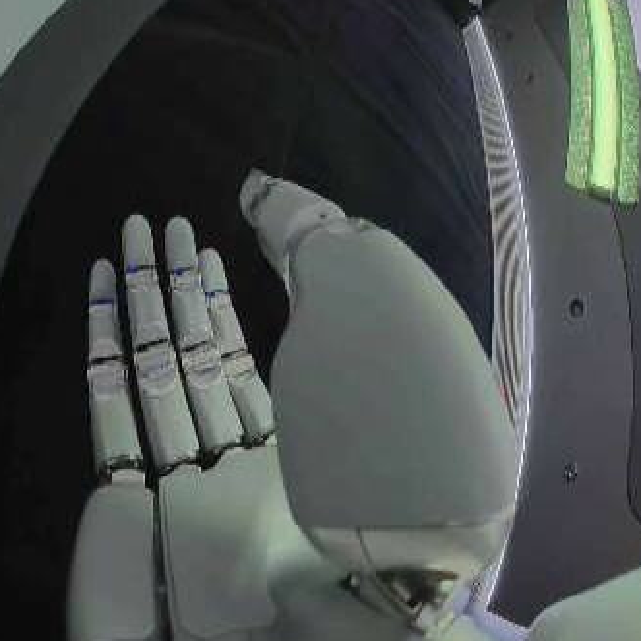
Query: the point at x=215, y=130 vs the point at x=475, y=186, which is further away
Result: That's the point at x=475, y=186.
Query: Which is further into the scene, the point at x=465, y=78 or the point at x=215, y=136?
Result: It would be the point at x=465, y=78.
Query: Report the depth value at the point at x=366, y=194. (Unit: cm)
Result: About 84.9cm from the camera.
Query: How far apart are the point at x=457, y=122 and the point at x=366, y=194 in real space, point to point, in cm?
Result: roughly 105.2cm
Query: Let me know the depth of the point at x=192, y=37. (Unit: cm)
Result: Depth: 54.4cm.
